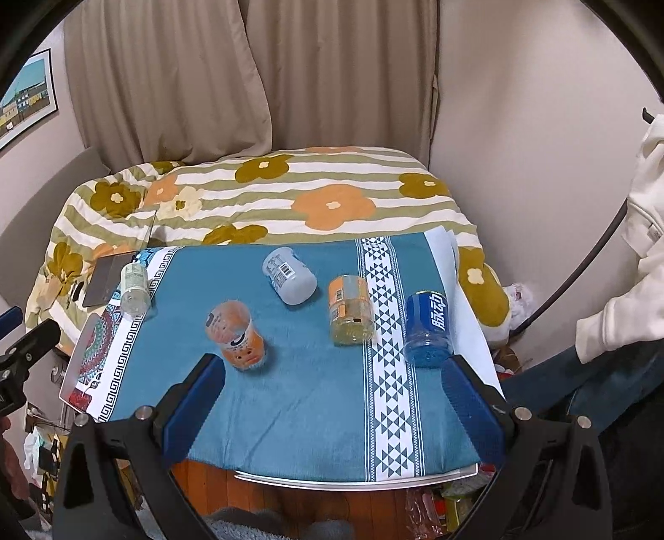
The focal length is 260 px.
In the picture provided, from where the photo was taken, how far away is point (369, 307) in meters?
0.34

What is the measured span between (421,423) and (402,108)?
1546 mm

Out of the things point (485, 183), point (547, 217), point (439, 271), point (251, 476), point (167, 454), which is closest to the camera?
point (167, 454)

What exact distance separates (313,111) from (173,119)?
85.2 cm

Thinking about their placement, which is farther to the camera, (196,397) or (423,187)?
(423,187)

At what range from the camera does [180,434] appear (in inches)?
2.40

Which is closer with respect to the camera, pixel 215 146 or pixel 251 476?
pixel 251 476

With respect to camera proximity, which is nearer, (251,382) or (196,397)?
(196,397)

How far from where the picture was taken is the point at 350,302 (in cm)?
33.3

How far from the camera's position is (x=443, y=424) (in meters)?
0.26

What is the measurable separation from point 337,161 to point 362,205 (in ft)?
1.22

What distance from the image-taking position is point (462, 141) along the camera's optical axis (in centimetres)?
100.5

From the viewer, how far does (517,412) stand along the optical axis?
60 mm

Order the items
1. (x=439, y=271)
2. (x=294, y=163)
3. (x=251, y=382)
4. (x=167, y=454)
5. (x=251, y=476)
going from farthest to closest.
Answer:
(x=294, y=163), (x=439, y=271), (x=251, y=382), (x=251, y=476), (x=167, y=454)

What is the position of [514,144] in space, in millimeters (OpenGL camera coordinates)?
(643, 455, -663)

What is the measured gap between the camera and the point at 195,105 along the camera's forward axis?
108.1 centimetres

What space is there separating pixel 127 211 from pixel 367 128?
1.40 metres

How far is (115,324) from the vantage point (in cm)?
37.0

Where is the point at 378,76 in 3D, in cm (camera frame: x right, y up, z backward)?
(25.7, 107.5, -112.1)

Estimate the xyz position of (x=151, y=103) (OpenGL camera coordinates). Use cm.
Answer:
(-104.6, 99.7, -100.0)

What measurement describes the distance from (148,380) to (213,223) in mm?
710

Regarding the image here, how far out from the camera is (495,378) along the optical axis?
9.40 inches

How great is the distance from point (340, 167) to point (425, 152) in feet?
2.08
